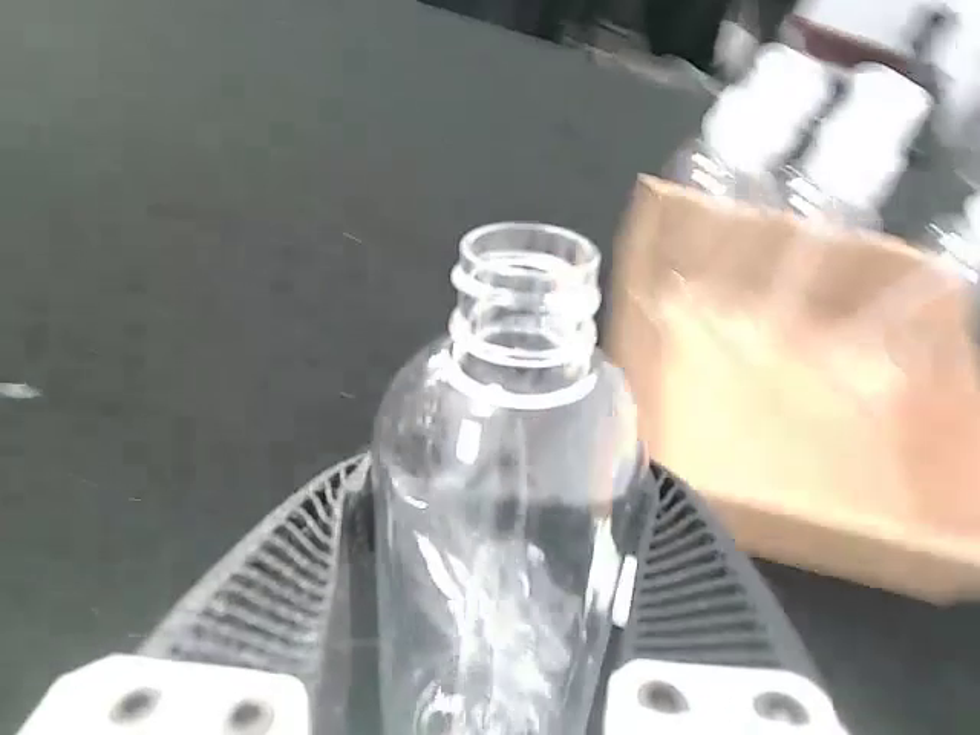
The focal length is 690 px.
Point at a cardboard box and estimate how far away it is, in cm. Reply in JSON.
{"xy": [797, 415], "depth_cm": 33.0}
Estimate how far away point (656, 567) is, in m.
0.097
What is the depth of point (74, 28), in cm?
45.0
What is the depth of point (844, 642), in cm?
28.2
